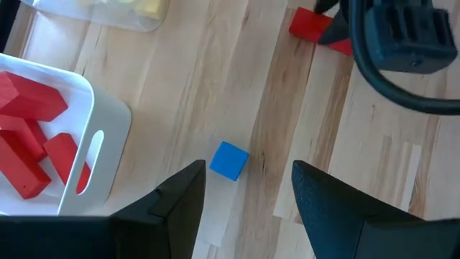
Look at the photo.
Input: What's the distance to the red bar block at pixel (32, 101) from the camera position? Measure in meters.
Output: 0.226 meters
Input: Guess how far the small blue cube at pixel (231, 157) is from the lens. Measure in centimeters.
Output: 22.7 centimeters
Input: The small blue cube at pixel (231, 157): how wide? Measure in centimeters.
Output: 2.9 centimeters
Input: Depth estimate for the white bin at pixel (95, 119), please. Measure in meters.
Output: 0.192 meters
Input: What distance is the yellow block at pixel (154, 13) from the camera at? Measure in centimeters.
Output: 26.4 centimeters
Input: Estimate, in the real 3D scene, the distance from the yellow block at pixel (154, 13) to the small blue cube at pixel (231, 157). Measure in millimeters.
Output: 186 millimeters
